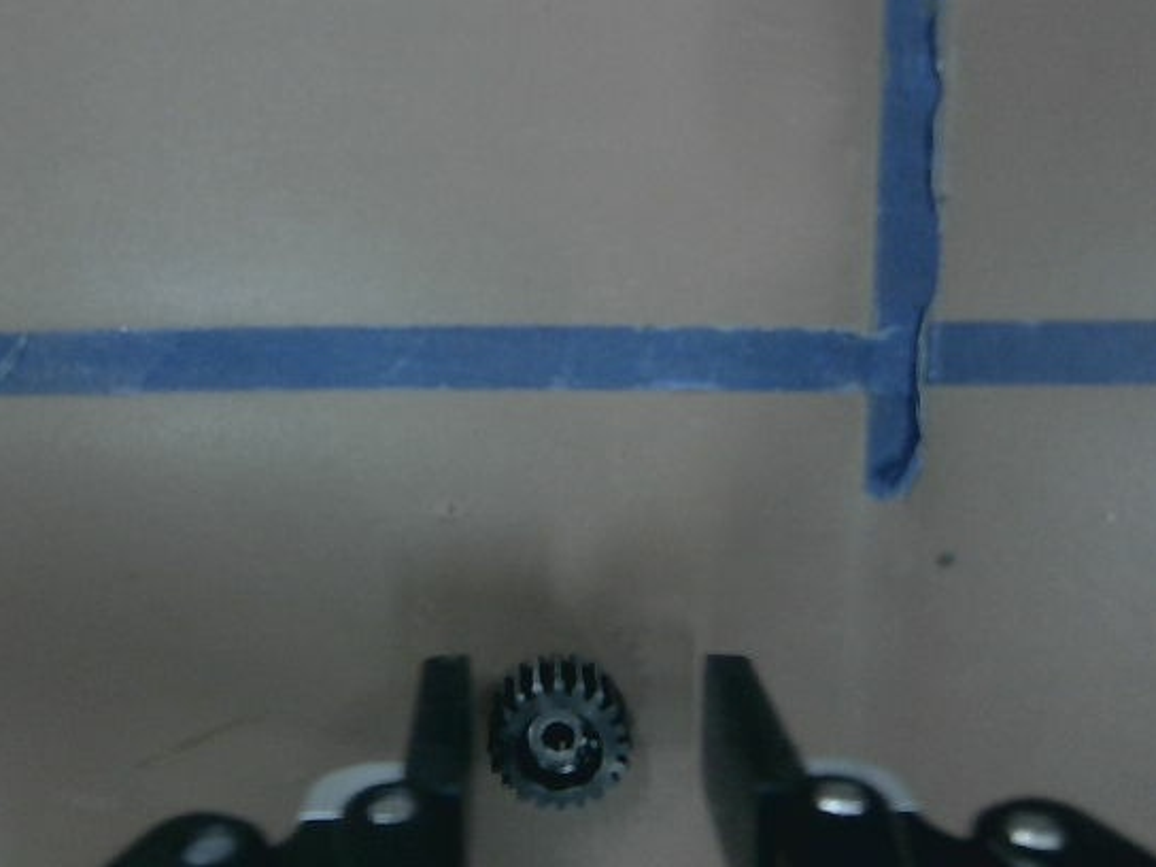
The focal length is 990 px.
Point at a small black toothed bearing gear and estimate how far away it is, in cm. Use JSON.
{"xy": [557, 719], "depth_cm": 15.4}
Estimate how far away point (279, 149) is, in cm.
15.0
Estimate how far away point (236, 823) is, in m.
0.108
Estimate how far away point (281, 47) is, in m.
0.148
